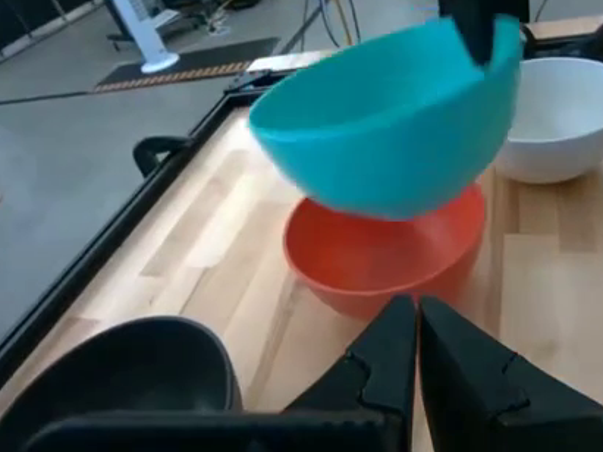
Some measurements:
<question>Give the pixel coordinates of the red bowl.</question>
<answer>(382, 257)</answer>
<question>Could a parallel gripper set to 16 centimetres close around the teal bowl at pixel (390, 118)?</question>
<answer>Yes.</answer>
